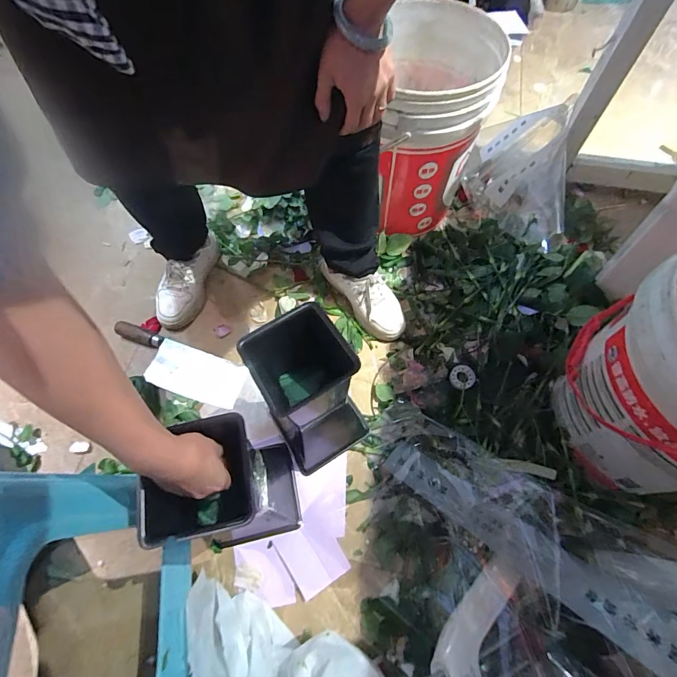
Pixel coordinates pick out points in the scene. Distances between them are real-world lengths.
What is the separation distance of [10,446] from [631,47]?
138.8cm

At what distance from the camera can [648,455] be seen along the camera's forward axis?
49.1 cm

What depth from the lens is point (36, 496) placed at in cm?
33.4

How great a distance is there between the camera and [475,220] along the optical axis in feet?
2.978

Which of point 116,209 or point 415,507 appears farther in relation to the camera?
point 116,209

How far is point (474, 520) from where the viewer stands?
1.857ft

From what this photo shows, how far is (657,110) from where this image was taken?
1193mm

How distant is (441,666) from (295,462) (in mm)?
355

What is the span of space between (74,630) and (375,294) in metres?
0.750

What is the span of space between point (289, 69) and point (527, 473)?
2.174 feet

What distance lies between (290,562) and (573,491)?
47.5cm

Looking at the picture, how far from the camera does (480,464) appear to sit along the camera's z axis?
0.621 m

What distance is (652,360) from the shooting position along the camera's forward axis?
1.491ft

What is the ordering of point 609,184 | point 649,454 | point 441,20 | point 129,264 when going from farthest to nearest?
point 609,184, point 129,264, point 441,20, point 649,454

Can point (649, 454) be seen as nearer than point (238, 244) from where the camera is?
Yes

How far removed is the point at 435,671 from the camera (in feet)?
1.451

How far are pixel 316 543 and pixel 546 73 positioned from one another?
1506mm

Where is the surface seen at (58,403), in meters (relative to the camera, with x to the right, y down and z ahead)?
(-0.215, 0.050, 0.286)

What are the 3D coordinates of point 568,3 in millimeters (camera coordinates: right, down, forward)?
(827, -1207, 1337)

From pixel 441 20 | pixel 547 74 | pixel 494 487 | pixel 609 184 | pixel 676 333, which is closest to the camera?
pixel 676 333

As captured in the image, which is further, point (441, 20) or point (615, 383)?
point (441, 20)

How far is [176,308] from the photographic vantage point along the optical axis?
0.789 meters

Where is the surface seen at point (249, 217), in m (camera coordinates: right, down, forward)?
(-0.221, -0.301, 0.922)
